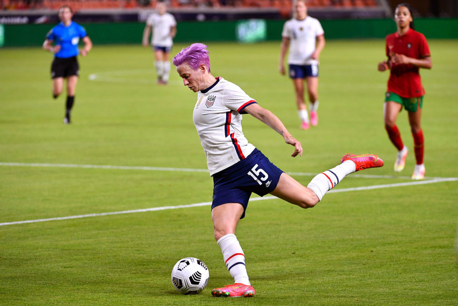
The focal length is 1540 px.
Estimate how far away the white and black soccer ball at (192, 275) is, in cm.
1205.5
